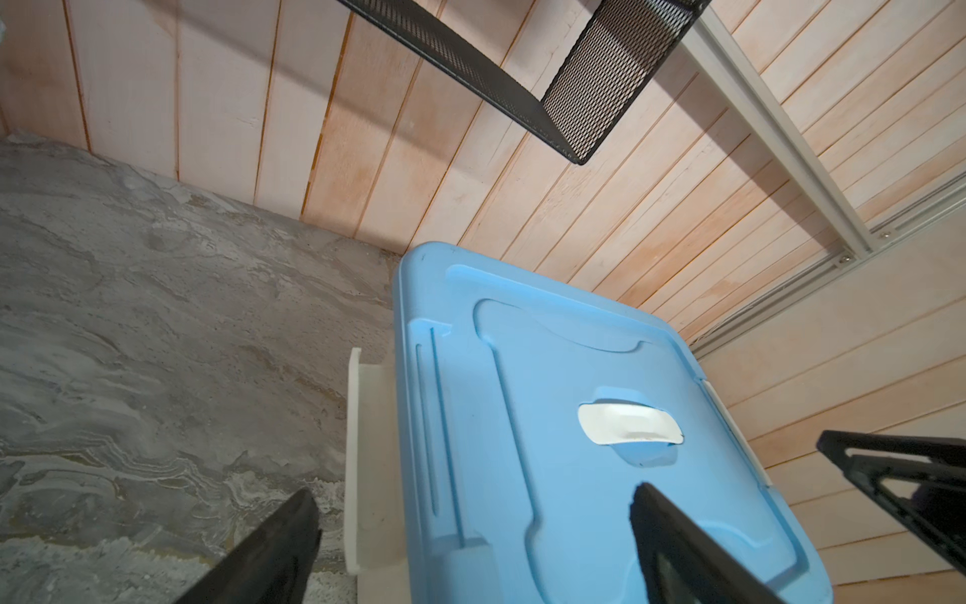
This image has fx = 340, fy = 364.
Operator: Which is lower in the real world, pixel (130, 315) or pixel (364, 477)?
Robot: pixel (130, 315)
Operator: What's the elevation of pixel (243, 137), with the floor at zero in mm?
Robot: 74
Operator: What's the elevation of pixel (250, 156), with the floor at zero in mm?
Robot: 57
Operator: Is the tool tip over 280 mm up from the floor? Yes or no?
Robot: No.
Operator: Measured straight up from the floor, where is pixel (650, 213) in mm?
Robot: 207
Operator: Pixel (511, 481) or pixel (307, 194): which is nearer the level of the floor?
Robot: pixel (307, 194)
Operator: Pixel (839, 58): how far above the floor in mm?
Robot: 448
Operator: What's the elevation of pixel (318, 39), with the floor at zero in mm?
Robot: 186
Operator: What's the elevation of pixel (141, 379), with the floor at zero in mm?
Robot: 0
